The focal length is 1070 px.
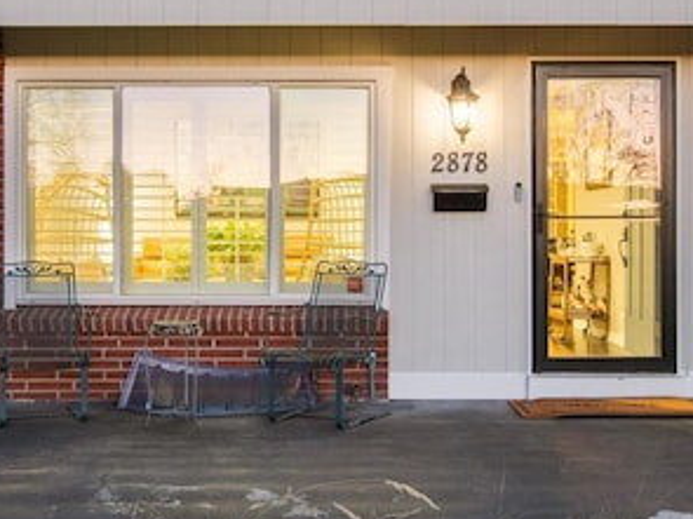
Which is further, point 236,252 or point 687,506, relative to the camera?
point 236,252

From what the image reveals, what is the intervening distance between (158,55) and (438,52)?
6.25ft

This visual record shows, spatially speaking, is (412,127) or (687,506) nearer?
(687,506)

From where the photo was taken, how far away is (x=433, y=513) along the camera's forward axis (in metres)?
4.64

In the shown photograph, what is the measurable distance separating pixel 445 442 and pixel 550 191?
2184 millimetres

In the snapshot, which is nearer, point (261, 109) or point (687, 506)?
point (687, 506)

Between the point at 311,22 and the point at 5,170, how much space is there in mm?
2375

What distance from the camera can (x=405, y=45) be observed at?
7.30m

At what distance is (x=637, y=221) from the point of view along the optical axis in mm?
7477

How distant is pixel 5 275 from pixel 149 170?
121 centimetres

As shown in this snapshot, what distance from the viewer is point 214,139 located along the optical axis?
289 inches

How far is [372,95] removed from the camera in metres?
7.33

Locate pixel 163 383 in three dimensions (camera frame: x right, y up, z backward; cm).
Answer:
(-122, -83, -711)

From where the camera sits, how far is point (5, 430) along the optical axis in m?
6.44

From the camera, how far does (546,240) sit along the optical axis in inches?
293

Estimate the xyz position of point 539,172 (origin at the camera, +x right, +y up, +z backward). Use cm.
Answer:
(132, 60, -742)

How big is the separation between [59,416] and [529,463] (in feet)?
10.1

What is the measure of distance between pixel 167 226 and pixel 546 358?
2.77 metres

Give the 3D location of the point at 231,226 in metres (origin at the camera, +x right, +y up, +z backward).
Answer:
(-0.80, 0.23, -7.39)

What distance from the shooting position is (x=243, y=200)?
7388 millimetres

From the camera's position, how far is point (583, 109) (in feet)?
24.4
